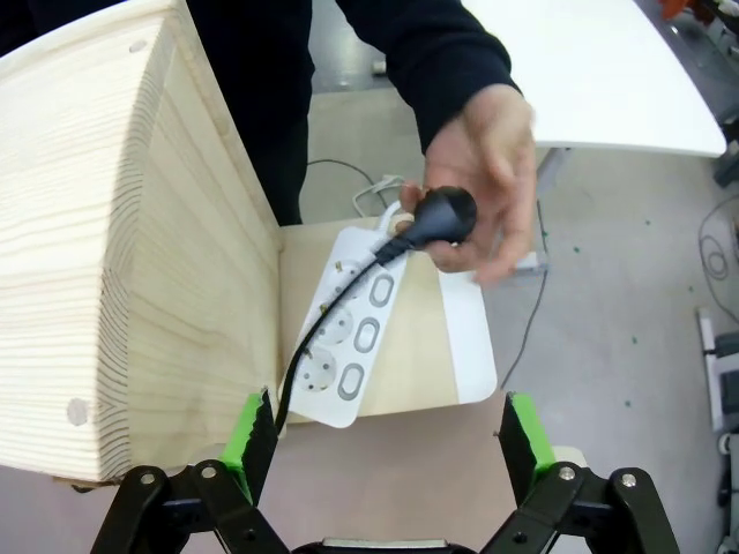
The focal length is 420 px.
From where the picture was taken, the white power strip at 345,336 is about 35.5 cm away.
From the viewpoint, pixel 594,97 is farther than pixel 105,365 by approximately 47.8 cm.
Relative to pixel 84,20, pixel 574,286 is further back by 127.5 cm.
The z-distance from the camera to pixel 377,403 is 37.5 cm.
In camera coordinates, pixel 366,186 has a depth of 151.6 cm.
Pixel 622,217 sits 150.4 cm from the camera.
